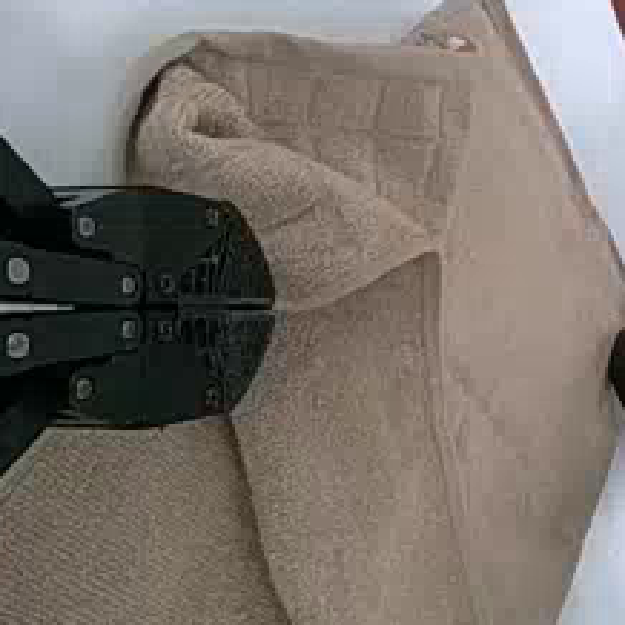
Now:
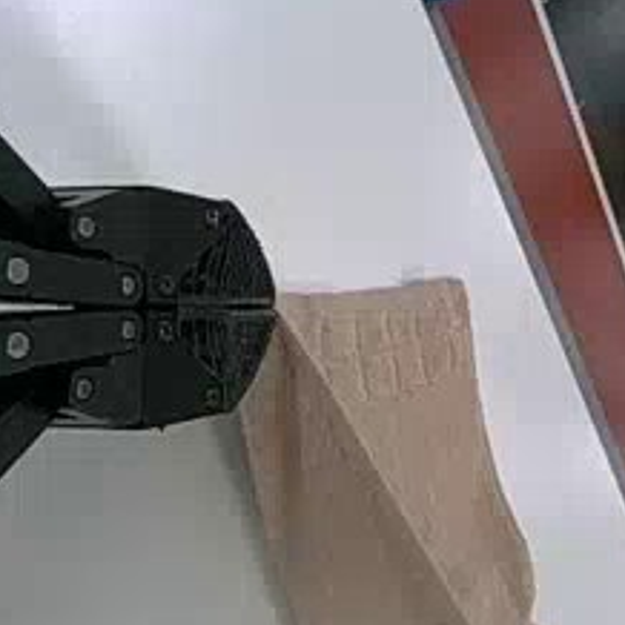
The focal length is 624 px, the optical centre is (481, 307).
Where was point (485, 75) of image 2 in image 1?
out of view
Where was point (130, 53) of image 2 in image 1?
out of view
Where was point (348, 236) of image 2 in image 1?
out of view
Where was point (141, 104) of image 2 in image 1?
out of view
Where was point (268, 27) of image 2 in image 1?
out of view
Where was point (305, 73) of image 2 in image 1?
out of view
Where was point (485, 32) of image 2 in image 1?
out of view
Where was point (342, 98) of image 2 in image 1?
out of view
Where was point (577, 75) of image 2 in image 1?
out of view
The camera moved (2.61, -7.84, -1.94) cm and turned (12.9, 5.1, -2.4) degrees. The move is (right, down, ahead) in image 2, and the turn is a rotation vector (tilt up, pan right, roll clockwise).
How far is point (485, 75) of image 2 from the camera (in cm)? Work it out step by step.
In image 1: out of view, so can't triangulate
Depth by eye: about 234.3 cm
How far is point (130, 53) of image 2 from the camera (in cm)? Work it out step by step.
In image 1: out of view, so can't triangulate
Depth by eye: about 28.0 cm
